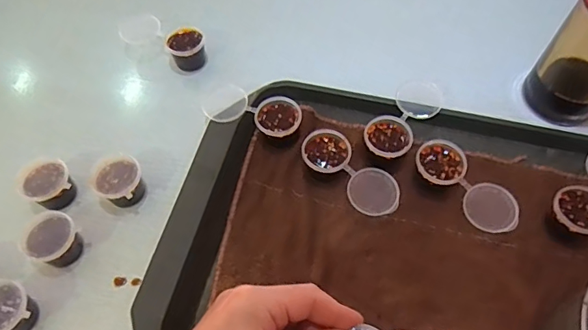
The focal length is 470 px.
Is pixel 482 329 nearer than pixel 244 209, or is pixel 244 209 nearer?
pixel 482 329

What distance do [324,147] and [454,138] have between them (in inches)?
4.82

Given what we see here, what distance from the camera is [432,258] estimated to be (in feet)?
1.18

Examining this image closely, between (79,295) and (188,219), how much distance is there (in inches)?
4.00

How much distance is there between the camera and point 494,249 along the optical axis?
364 millimetres

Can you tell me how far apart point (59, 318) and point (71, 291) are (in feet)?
0.07

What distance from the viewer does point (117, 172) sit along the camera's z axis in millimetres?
388

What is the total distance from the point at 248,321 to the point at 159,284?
9.9 centimetres

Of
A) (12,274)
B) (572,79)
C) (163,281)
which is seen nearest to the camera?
(163,281)

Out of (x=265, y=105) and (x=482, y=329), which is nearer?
(x=482, y=329)

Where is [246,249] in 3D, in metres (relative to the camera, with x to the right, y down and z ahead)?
(-0.037, 0.066, 0.367)

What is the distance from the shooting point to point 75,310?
1.157 ft

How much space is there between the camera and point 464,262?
1.174 feet

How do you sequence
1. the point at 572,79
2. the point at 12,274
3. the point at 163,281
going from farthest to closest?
the point at 572,79, the point at 12,274, the point at 163,281

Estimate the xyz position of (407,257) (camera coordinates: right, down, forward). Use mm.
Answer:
(87, 71, 361)

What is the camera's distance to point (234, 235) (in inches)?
14.72

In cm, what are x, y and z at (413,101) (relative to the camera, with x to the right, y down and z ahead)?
(10.3, -5.5, 40.5)

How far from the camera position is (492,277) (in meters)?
0.35

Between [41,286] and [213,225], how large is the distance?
0.14 metres

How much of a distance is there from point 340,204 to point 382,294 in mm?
79

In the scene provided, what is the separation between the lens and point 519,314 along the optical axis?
0.34 metres

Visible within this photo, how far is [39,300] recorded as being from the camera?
1.162 ft

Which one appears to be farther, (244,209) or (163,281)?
(244,209)
